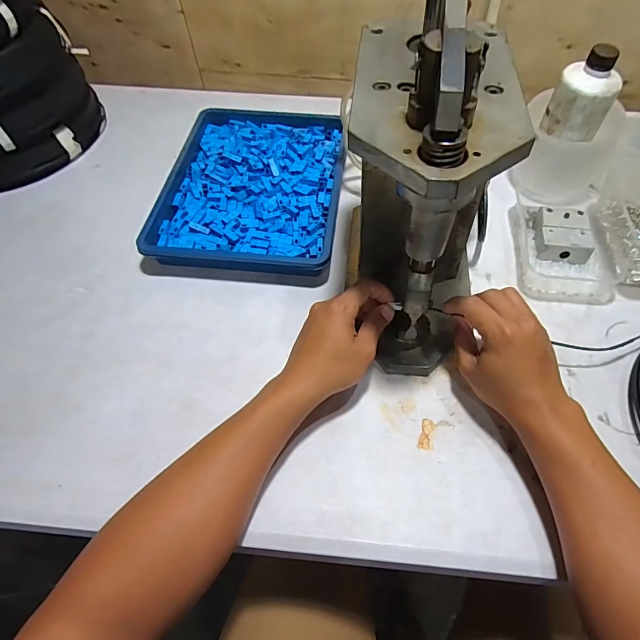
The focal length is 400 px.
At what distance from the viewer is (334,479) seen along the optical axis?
0.361m

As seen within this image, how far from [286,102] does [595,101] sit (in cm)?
52.1

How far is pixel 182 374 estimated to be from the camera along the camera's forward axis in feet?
1.470

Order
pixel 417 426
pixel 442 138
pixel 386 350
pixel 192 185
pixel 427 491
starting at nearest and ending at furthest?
pixel 442 138 → pixel 427 491 → pixel 417 426 → pixel 386 350 → pixel 192 185

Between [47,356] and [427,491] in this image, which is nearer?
[427,491]

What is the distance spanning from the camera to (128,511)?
30.4 cm

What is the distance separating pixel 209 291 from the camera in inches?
20.39

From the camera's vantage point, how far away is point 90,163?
0.687 metres

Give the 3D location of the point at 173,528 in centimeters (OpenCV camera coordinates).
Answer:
(-10.8, 15.8, 28.9)

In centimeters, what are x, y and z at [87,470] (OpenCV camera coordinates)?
(-22.1, 14.8, 38.7)

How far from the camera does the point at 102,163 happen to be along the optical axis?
68.5 cm

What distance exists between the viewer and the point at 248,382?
1.443 feet

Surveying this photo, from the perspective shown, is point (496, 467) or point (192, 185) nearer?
point (496, 467)

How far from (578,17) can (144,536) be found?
98.2 cm

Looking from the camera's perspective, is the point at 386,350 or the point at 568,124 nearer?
the point at 386,350

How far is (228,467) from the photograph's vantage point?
0.322 m

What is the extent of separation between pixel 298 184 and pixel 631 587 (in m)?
0.569

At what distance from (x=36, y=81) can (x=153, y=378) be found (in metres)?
0.452

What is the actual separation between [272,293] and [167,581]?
0.329m

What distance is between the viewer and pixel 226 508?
1.025 feet

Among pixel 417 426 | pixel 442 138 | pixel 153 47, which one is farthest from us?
pixel 153 47

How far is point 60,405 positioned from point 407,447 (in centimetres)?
35.9

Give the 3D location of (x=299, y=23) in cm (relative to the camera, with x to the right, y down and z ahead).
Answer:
(-2.9, -51.9, 80.1)
